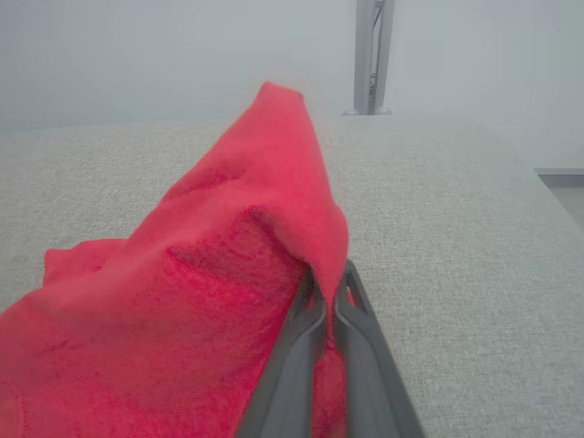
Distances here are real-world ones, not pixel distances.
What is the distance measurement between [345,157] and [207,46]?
46.7 centimetres

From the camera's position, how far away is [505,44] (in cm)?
55.2

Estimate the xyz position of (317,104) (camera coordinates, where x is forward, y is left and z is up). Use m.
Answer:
(0.672, -0.055, 0.247)

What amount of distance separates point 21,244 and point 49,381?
146 mm

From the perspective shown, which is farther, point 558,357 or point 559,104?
point 559,104

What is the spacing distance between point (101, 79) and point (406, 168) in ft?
2.259

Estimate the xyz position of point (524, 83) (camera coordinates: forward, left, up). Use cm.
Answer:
(59.2, -48.4, 28.6)

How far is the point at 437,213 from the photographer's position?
0.776 ft

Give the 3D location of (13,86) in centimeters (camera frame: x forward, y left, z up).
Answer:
(71.8, 60.4, 28.7)

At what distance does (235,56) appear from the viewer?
0.626 metres

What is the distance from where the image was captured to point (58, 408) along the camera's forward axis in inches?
5.58

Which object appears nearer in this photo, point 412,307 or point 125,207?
point 412,307

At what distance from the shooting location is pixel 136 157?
1.092ft

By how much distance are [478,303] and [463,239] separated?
5.5 centimetres

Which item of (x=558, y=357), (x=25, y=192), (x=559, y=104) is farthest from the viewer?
(x=559, y=104)

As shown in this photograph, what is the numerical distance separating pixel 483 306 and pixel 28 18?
2.861 feet

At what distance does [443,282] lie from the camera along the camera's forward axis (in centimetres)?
19.0

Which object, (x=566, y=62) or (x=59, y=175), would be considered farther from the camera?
(x=566, y=62)

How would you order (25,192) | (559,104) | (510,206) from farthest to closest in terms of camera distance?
(559,104) > (25,192) > (510,206)

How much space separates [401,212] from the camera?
24.0 centimetres

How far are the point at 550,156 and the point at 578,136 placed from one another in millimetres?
69

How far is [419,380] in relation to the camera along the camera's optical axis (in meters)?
0.150

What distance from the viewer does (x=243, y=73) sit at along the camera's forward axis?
646 mm
